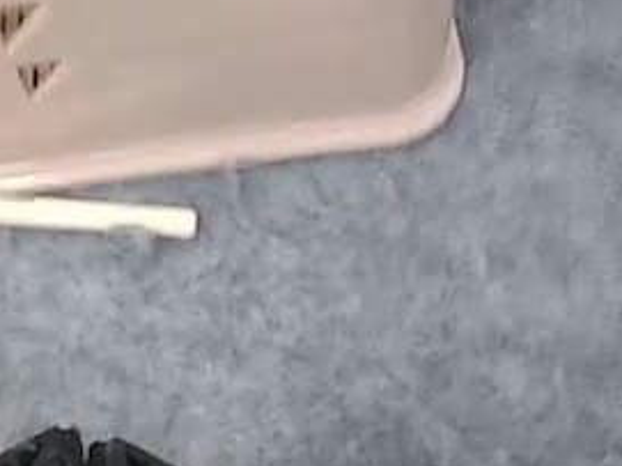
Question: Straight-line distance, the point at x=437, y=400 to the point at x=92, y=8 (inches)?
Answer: 3.7 inches

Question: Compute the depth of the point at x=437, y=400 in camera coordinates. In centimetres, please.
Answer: 19.5 centimetres

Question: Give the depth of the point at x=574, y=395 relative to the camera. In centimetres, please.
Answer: 19.4 centimetres

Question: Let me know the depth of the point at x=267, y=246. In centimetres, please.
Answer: 21.3 centimetres

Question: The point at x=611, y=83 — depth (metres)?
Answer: 0.229 metres

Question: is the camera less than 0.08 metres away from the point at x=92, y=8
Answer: No

